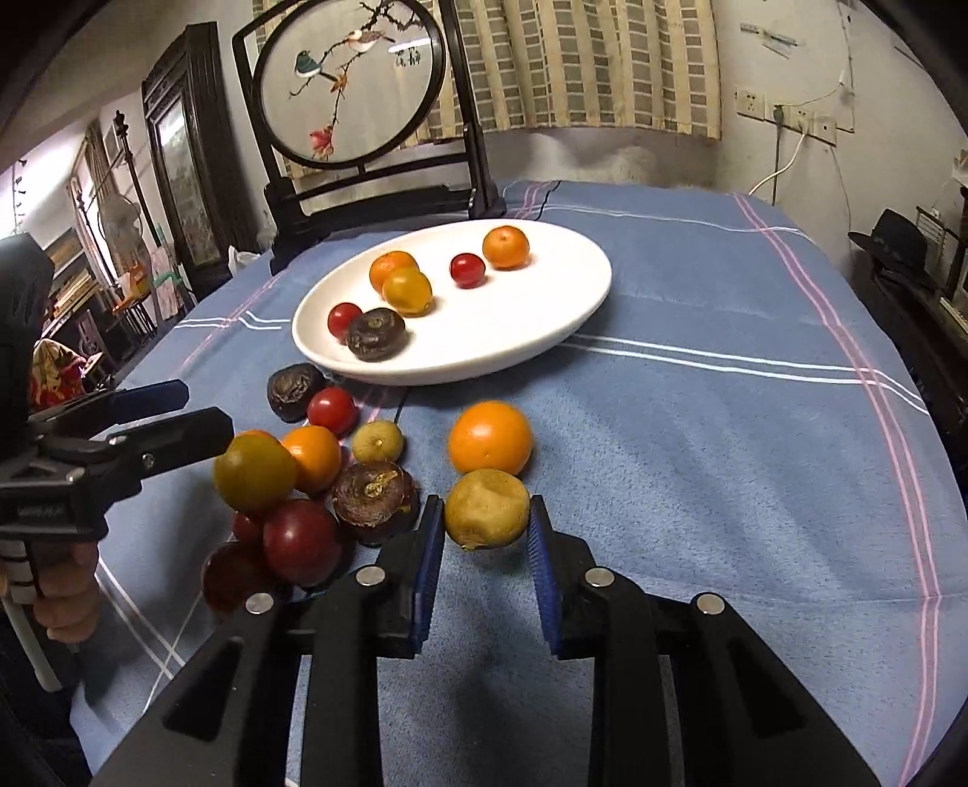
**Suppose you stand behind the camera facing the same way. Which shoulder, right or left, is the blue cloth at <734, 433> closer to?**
Right.

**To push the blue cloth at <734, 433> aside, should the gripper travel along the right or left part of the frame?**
Right.

